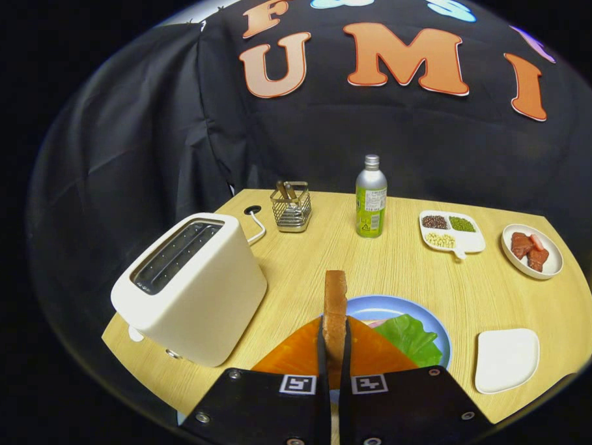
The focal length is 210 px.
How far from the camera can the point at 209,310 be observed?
0.223 metres

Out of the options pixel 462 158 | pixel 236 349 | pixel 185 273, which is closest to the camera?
pixel 185 273

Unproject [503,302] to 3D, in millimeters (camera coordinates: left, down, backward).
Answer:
(-361, 164, -216)

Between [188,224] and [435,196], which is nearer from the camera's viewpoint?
[188,224]

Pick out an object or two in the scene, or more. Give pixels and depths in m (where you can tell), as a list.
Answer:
- blue plate (378,307): 0.281 m
- leafy greens (411,337): 0.211 m
- orange mat (298,353): 0.088 m
- green bottle (371,197): 0.398 m
- white toaster (193,285): 0.202 m
- wire basket (291,207)

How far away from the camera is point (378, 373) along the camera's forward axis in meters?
0.064

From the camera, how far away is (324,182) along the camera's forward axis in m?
0.811

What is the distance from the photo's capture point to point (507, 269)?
26.9 centimetres

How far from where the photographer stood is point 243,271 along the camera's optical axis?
28.6 cm

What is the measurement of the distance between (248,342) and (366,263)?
0.272 m

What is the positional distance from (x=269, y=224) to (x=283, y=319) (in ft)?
1.011

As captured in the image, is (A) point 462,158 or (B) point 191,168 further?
(B) point 191,168

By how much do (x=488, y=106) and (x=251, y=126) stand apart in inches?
35.17

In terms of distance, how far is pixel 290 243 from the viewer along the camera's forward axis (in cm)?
48.4

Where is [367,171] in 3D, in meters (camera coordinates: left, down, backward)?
(-0.136, -0.115, -0.389)

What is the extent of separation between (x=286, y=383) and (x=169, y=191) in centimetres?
95.1

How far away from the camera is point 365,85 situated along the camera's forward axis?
19.39 inches

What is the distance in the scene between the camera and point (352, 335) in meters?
0.103
